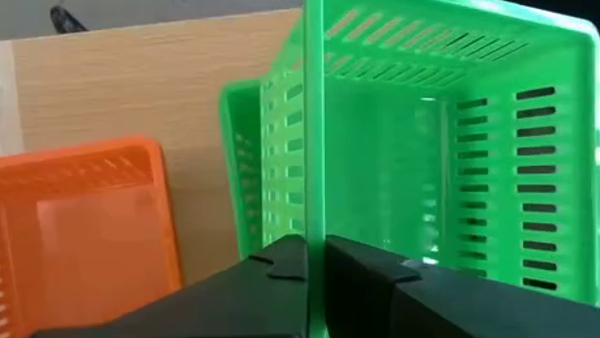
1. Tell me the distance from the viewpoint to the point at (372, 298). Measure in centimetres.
7.1cm
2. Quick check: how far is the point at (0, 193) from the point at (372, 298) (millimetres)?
205mm
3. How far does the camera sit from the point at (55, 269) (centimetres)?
21.4cm
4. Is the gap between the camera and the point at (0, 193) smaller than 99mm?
no
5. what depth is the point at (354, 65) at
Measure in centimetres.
16.8cm
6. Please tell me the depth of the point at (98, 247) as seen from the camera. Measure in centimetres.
21.9cm
